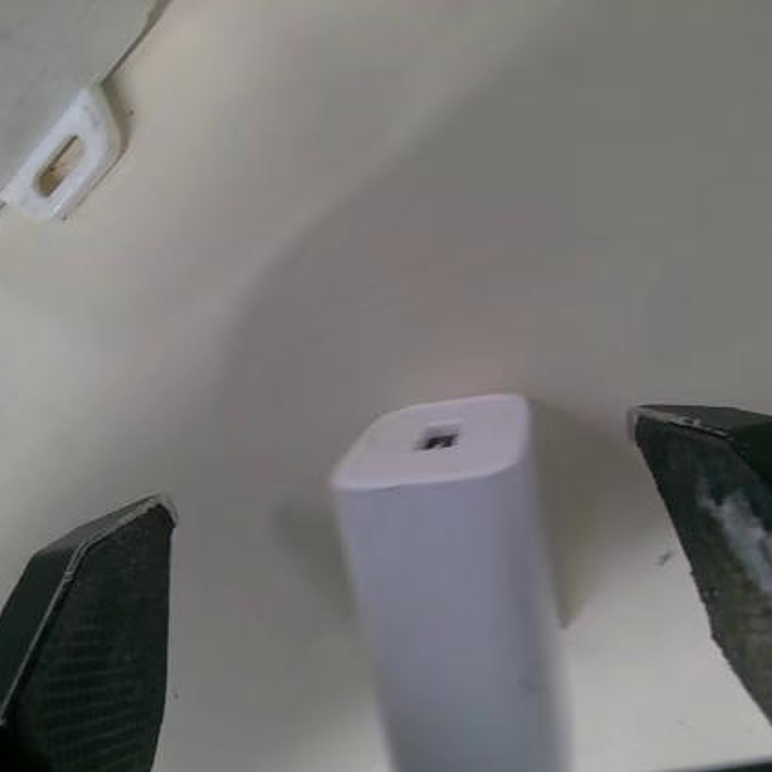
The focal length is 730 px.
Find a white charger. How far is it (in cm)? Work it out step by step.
Location: (437, 485)
Endpoints: (361, 622), (552, 597)
Size in the image = √((552 - 361)² + (622 - 597)²) = 193 px
True size ≈ 2.3 cm
Distance from the camera = focal length × true size / size in the image = 730 × 2.3 / 193 = 8.7 cm
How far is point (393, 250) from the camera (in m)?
0.11
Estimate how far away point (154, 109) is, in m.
0.11
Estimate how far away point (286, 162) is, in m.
0.11
